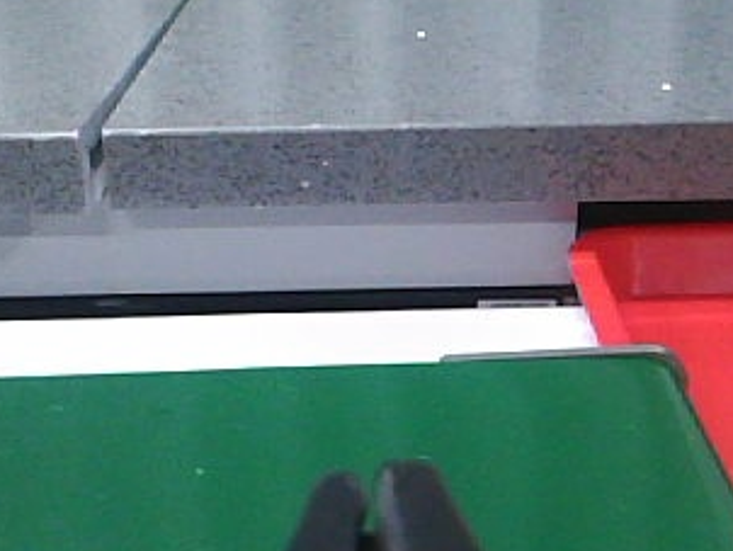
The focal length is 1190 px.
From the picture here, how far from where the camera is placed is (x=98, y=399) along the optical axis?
1.227ft

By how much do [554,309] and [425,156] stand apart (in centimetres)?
10.1

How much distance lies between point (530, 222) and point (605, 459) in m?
0.228

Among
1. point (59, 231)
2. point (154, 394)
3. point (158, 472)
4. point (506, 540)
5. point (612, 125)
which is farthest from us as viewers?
point (59, 231)

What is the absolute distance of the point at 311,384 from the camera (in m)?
0.378

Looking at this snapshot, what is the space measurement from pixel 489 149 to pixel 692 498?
0.237m

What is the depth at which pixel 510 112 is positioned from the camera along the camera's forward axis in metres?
0.537

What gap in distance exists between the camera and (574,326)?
550mm

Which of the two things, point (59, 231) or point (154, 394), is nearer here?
point (154, 394)

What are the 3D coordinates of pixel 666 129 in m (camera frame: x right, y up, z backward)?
(0.131, 0.064, -0.521)

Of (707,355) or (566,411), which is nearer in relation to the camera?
(566,411)

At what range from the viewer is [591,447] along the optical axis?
1.127 ft

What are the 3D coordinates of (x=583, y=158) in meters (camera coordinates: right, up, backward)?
(0.096, 0.052, -0.528)

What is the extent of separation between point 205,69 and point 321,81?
2.59 inches

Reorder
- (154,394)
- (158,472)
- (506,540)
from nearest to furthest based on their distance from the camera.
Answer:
(506,540) < (158,472) < (154,394)

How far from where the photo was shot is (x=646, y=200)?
21.11 inches

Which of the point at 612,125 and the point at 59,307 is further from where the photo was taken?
the point at 59,307

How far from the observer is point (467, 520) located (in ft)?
1.037

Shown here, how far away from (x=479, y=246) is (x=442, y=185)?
0.043 metres

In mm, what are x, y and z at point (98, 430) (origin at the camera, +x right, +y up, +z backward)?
(-80, -46, -358)

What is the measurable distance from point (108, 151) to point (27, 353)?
98 millimetres

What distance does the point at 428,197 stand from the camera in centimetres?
53.7

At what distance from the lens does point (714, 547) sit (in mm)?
304
